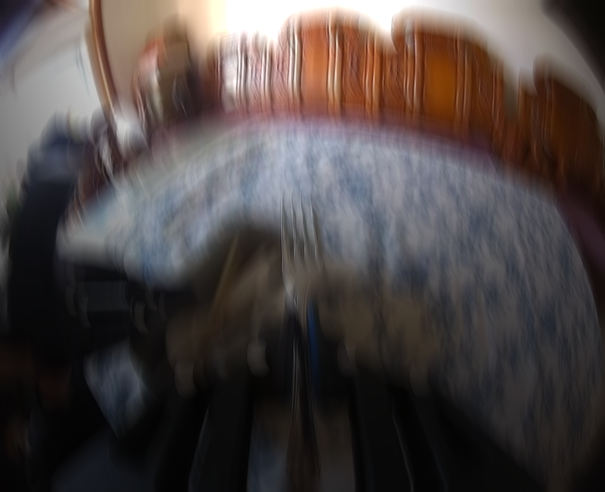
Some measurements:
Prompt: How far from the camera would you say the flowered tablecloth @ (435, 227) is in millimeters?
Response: The camera is 301mm from the flowered tablecloth @ (435, 227).

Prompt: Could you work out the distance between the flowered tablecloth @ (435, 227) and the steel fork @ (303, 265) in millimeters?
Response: My estimate is 255mm.

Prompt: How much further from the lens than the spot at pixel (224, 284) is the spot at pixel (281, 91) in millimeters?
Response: Around 970mm, I think.

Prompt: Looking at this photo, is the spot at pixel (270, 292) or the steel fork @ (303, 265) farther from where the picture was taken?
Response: My answer is the spot at pixel (270, 292).

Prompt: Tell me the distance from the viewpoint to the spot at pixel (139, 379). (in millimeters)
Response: 191mm from the camera.

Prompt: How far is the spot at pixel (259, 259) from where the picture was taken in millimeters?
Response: 280mm or so.

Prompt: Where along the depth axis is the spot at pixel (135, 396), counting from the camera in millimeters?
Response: About 176mm from the camera.

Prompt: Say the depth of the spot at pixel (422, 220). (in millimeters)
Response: Roughly 315mm.

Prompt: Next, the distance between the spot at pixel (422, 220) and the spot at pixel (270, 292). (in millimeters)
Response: Straight line: 245mm.

